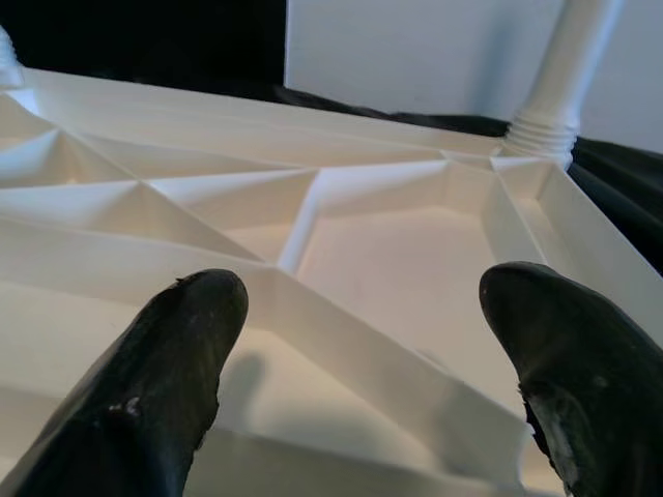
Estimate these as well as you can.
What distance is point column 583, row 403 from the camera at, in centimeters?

6.5

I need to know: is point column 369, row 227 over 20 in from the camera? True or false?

false

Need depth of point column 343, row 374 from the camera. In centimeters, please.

14.6

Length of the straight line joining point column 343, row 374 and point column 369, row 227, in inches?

4.1

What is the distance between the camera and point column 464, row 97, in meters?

0.499

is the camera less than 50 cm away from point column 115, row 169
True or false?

true

